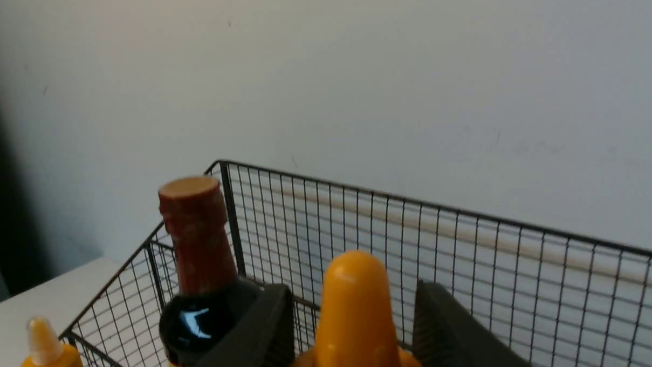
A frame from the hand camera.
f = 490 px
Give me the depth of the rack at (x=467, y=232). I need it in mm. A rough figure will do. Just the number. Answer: 374
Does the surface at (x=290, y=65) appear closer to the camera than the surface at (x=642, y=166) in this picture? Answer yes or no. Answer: no
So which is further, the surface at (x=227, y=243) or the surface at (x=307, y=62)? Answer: surface at (x=307, y=62)
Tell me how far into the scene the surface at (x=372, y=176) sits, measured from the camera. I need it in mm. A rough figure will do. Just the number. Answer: 416
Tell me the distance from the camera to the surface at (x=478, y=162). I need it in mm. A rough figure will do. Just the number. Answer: 352
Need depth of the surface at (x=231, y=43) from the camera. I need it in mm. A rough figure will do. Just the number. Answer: 465
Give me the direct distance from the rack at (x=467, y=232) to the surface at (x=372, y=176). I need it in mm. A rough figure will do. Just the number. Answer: 92
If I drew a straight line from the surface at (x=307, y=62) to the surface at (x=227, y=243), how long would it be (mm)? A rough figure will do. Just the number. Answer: 207
